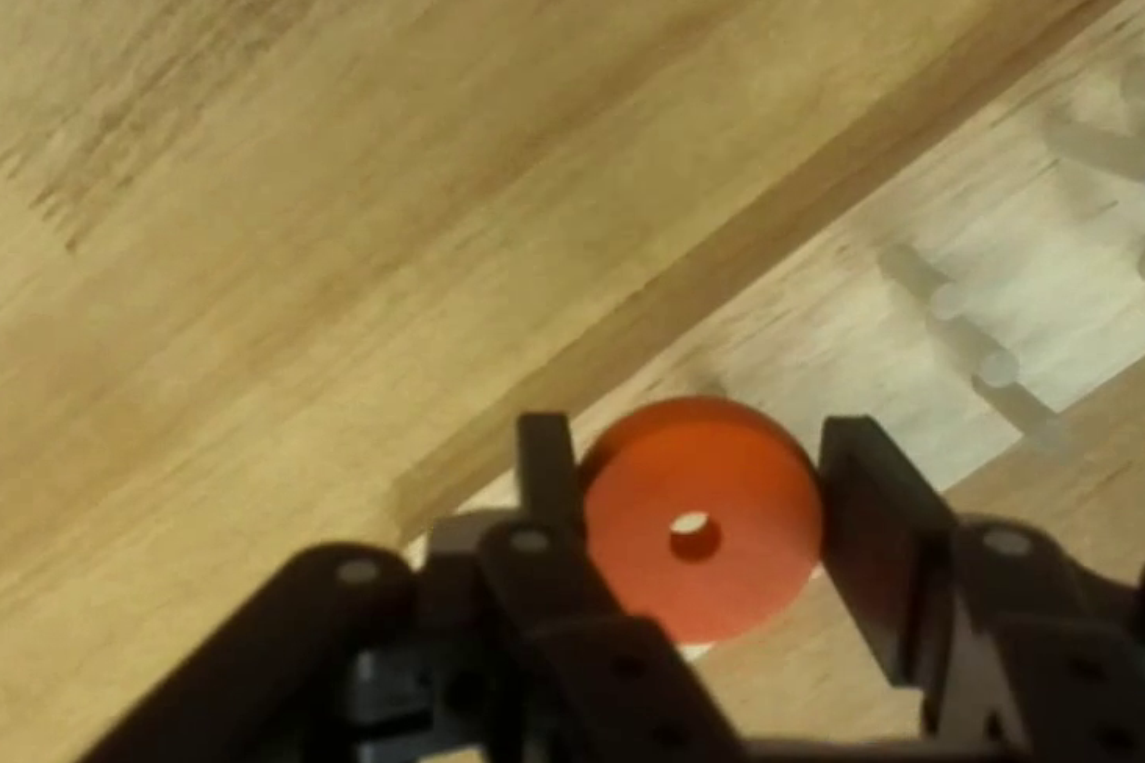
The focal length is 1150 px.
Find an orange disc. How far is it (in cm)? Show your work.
Position in the image: (695, 472)
Edge pixels: (690, 397), (718, 641)
Span in pixels = sqrt((718 - 690)^2 + (641 - 397)^2) = 246 px
Actual span ≈ 3.5 cm
Distance = focal length * actual span / span in pixels = 1150 * 3.5 / 246 = 16.4 cm
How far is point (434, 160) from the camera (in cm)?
21.4
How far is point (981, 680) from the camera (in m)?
0.105
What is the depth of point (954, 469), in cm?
21.3
